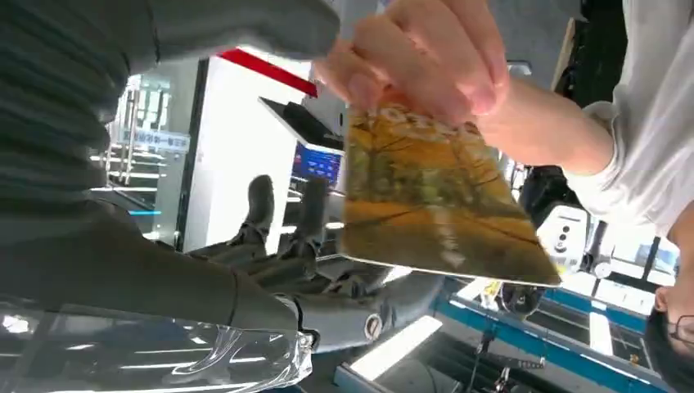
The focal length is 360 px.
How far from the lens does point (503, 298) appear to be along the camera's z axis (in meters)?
1.93
